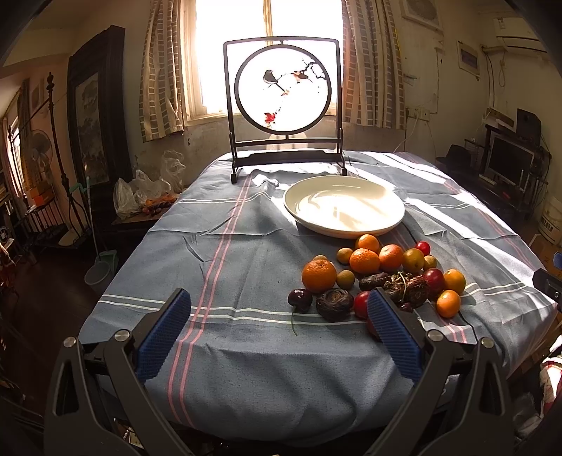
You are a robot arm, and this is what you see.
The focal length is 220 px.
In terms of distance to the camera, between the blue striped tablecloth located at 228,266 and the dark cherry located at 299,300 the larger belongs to the blue striped tablecloth.
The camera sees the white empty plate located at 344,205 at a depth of 46.0 cm.
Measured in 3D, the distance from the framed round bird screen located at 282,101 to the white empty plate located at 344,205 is 37.9 cm.
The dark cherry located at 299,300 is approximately 3.0 cm in width.
